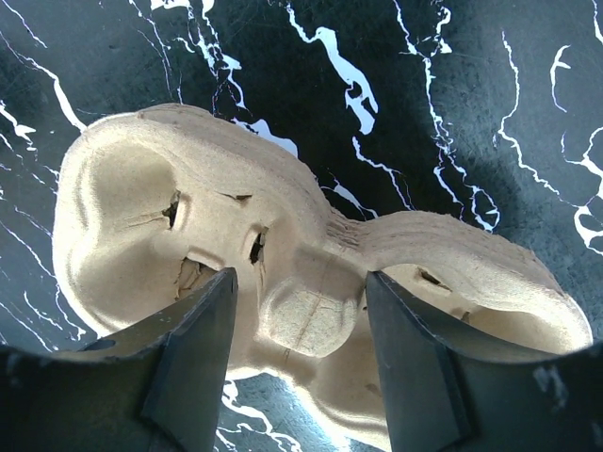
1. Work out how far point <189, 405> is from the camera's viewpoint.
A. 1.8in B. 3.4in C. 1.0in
B. 3.4in
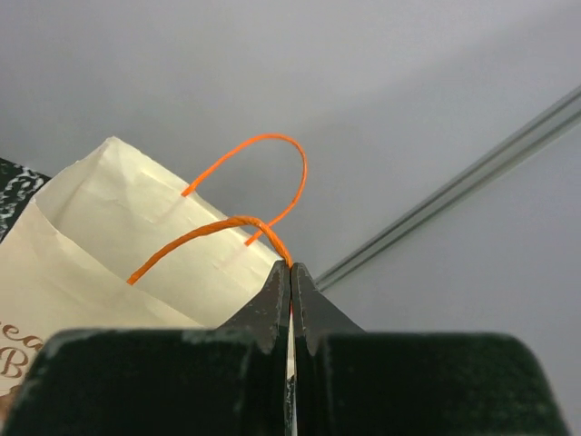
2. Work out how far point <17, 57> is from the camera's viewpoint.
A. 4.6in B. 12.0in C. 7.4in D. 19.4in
D. 19.4in
